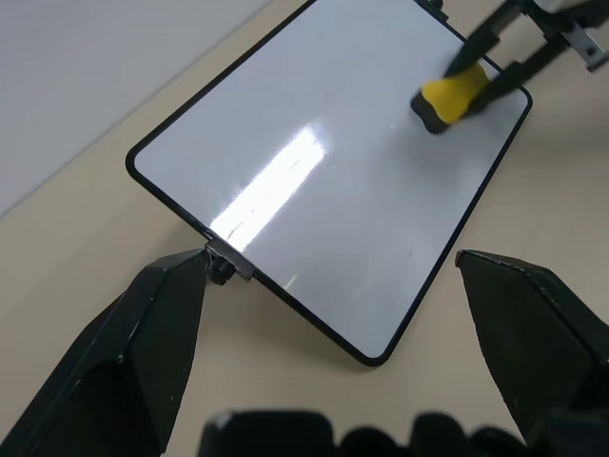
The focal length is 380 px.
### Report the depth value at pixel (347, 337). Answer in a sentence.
The range from the camera to pixel (347, 337) is 21.5 centimetres.

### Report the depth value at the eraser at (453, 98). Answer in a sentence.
The range from the camera to the eraser at (453, 98) is 27.3 centimetres.

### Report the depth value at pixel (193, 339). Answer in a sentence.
The range from the camera to pixel (193, 339) is 8.9 centimetres.

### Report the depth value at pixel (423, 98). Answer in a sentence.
The range from the camera to pixel (423, 98) is 27.1 centimetres.

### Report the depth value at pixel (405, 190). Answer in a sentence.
The range from the camera to pixel (405, 190) is 25.5 centimetres.

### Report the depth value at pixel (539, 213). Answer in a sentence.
The range from the camera to pixel (539, 213) is 25.5 centimetres.

